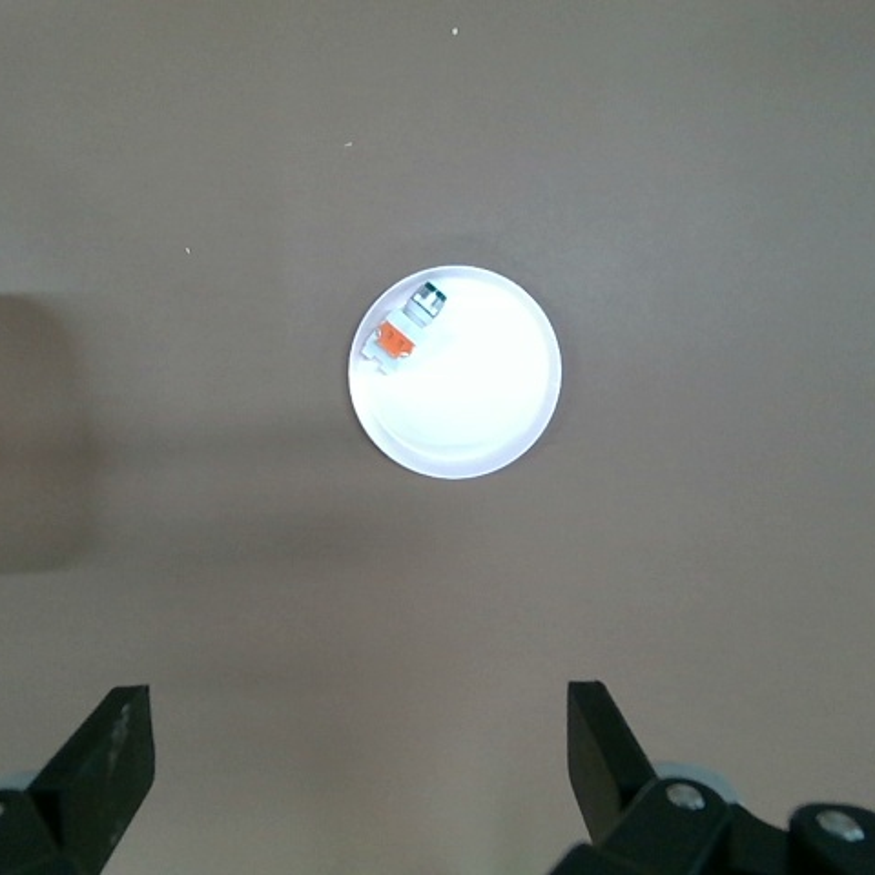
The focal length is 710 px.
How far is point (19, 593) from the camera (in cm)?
66.6
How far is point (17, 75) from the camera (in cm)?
60.0
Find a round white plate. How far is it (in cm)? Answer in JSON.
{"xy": [462, 409], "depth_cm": 62.9}
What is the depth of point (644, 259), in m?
0.612
